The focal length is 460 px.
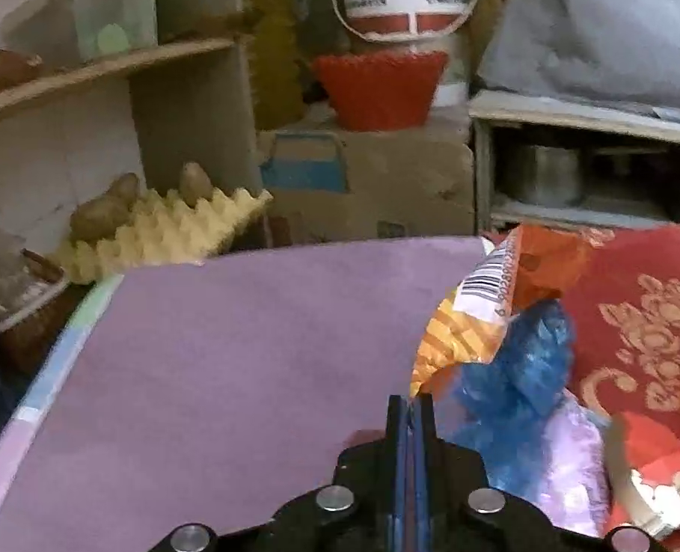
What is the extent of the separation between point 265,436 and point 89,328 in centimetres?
21.9

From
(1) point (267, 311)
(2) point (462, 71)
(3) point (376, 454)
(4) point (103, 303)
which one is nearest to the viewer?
(3) point (376, 454)

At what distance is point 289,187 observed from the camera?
0.758m

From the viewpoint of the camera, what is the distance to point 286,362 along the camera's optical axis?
0.969ft

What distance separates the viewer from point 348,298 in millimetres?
345

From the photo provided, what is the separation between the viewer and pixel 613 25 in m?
0.611

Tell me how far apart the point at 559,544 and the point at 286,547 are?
44mm

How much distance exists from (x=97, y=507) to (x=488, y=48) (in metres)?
0.966

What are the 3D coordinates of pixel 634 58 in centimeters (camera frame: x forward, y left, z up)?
(62.0, -49.4, 39.1)

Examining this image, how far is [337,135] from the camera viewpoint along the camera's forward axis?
27.42 inches

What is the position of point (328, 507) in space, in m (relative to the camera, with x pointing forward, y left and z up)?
(0.075, 0.003, -0.041)

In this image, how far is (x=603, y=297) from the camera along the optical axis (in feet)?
1.015

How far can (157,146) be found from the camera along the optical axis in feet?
2.607

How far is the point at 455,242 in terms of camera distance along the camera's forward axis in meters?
0.391

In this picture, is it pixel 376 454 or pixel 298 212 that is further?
pixel 298 212

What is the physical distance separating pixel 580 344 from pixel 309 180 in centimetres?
55.0

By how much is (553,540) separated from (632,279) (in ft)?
1.112

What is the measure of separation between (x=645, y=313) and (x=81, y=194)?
31.60 inches

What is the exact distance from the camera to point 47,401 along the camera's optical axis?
28.6 centimetres

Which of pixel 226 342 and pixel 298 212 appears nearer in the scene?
pixel 226 342

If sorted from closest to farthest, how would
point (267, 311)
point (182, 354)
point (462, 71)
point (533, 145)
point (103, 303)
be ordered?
point (182, 354)
point (267, 311)
point (103, 303)
point (533, 145)
point (462, 71)

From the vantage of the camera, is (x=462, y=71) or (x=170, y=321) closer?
(x=170, y=321)

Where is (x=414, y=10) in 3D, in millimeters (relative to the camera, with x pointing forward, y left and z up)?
(787, -126, 517)
